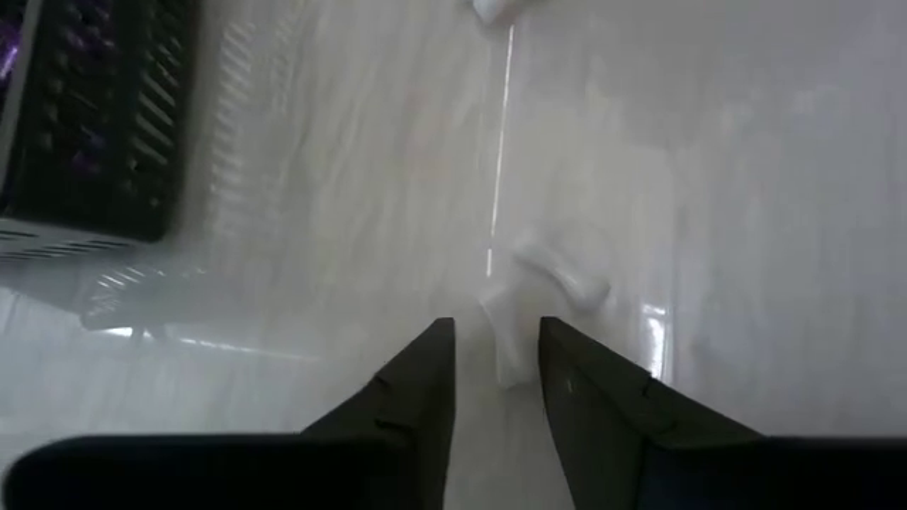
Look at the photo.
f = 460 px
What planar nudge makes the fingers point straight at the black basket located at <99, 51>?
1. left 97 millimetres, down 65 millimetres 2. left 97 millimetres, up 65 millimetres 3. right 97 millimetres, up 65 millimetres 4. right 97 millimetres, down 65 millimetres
2.
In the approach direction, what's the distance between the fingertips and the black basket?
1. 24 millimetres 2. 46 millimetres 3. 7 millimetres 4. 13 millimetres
1.
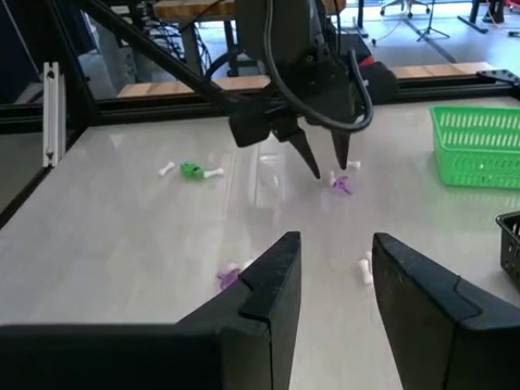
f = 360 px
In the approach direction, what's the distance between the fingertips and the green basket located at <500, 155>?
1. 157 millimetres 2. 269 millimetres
2.
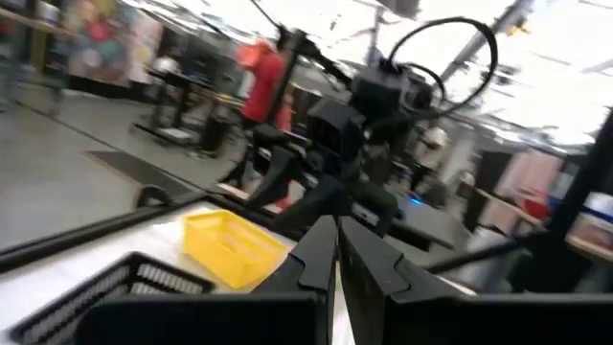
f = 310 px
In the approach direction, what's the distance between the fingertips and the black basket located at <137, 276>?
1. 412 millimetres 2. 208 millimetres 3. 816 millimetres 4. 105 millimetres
2.
